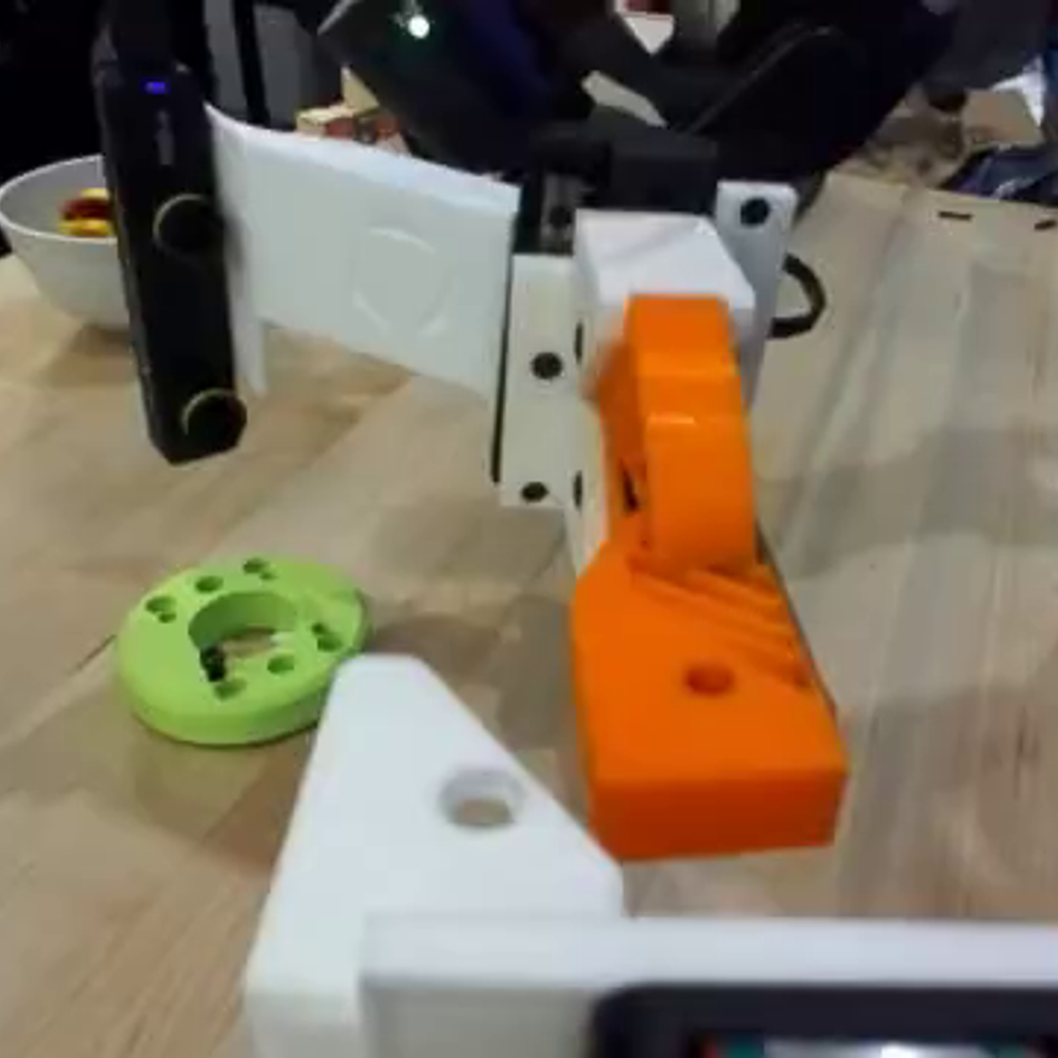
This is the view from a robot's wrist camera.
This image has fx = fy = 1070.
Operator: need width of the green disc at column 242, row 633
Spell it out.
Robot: eight centimetres
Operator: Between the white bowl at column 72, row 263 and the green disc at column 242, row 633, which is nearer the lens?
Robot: the green disc
